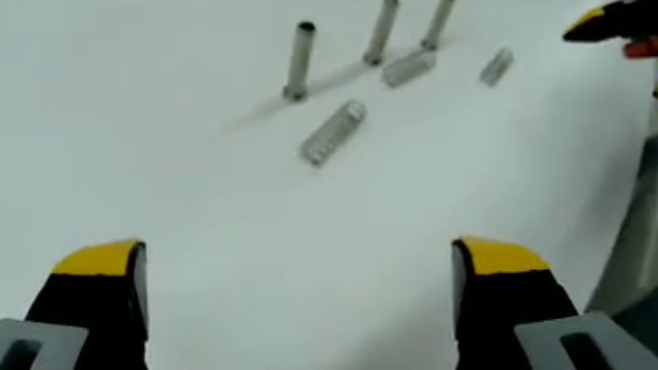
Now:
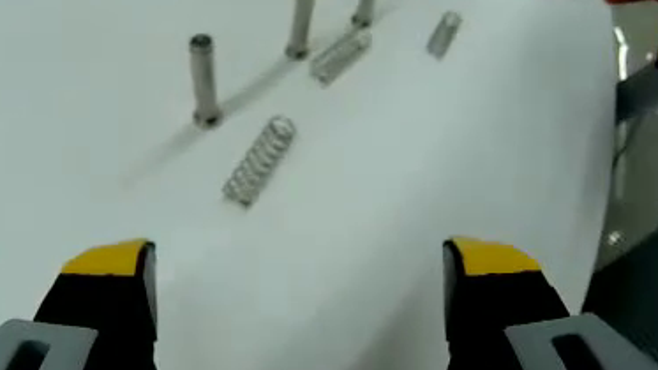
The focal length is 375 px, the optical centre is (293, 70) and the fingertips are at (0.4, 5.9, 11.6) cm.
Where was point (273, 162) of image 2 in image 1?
[346, 136]
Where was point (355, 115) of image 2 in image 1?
[414, 116]
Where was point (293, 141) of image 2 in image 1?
[364, 124]
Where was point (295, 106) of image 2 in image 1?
[367, 99]
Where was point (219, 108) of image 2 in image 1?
[306, 87]
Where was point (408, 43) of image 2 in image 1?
[465, 70]
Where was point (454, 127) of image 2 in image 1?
[493, 143]
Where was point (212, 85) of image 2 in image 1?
[306, 66]
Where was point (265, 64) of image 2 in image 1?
[346, 62]
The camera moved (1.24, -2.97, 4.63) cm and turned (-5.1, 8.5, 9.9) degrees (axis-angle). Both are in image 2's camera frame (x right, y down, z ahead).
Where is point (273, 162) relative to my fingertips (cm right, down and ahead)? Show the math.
Match in image 1: (346, 136)
Lens distortion: small
Without the rotation = (346, 136) rotated by (5.1, -8.5, -9.9) degrees = (297, 96)
Shift in y = 96 - 162 = -66 px
Pixels from centre = 96 - 70 = 26 px
Depth = (focal length * move down - pixels from centre * move ahead) / shift = (375 * (-2.97) - 26 * 4.63) / (-66) = (-1113.75 - 120.38) / (-66) = -1234.13 / (-66) = 18.7 cm
Right of the camera = (x - centre x) * depth / focal length = (273 - 293) * 18.7 / 375 = -1.0 cm
Down from the camera = (y - centre y) * depth / focal length = (162 - 70) * 18.7 / 375 = 4.6 cm
From the fingertips = (right, down, depth) - fingertips = (-1.0, 4.6, 18.7) - (0.4, 5.9, 11.6) = (-1.4, -1.3, 7.1) cm
Between the fingers? no
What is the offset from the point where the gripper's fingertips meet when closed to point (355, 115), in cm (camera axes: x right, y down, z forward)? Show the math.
Match in image 1: (414, 116)
Lens distortion: small
Without the rotation = (414, 116) rotated by (5.1, -8.5, -9.9) degrees = (358, 66)
Shift in y = 66 - 115 = -49 px
Pixels from centre = 66 - 70 = -4 px
Depth = (focal length * move down - pixels from centre * move ahead) / shift = (375 * (-2.97) - (-4) * 4.63) / (-49) = (-1113.75 - (-18.52)) / (-49) = -1095.23 / (-49) = 22.4 cm
Right of the camera = (x - centre x) * depth / focal length = (355 - 293) * 22.4 / 375 = 3.7 cm
Down from the camera = (y - centre y) * depth / focal length = (115 - 70) * 22.4 / 375 = 2.7 cm
From the fingertips = (right, down, depth) - fingertips = (3.7, 2.7, 22.4) - (0.4, 5.9, 11.6) = (3.3, -3.2, 10.8) cm
Between the fingers? no
